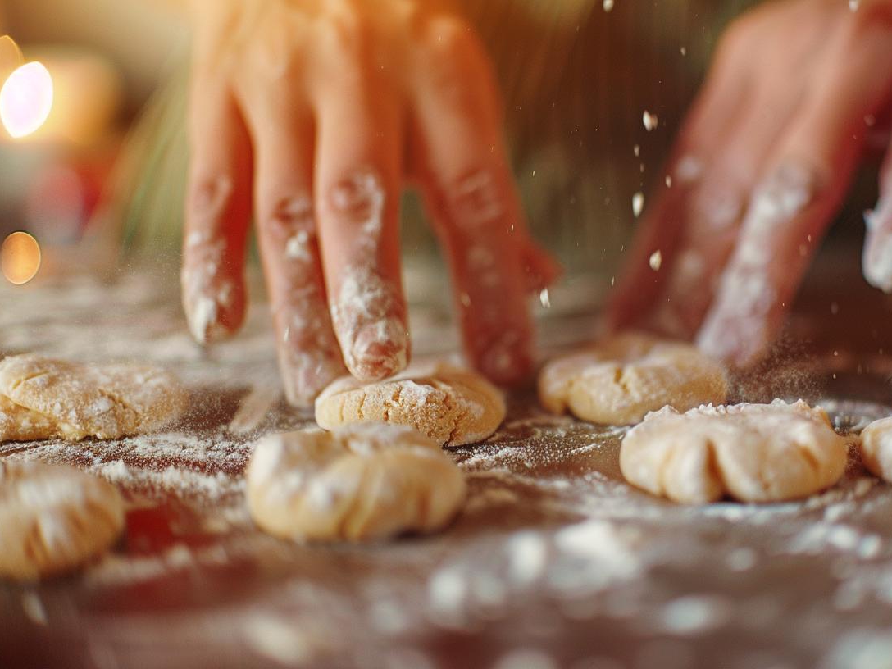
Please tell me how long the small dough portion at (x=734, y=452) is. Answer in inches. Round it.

2 inches

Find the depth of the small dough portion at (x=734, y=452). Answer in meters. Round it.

0.26 meters

